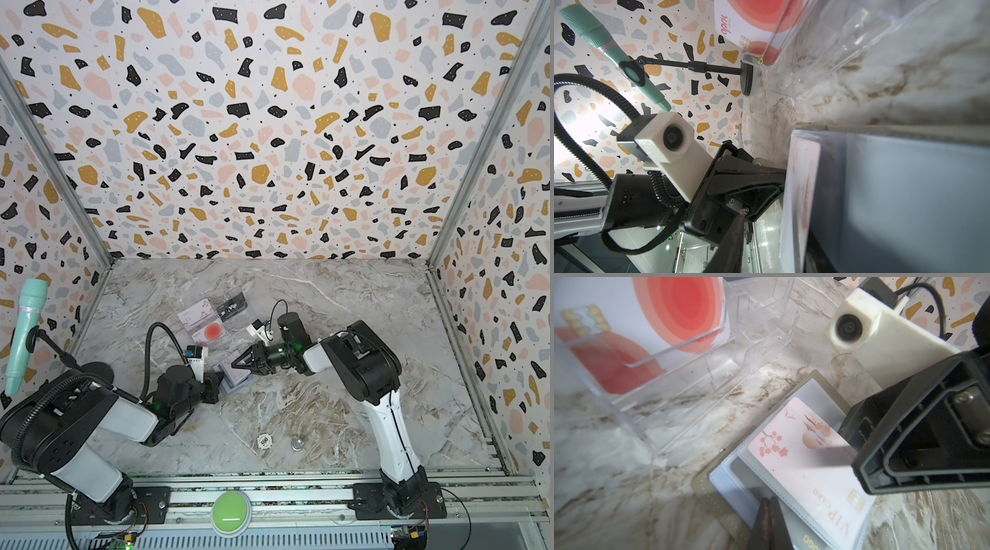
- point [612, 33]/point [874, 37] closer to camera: point [874, 37]
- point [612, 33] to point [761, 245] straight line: 24.9 in
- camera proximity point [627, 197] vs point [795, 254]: point [795, 254]
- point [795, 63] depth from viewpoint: 5.9 in
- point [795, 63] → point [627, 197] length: 8.5 in
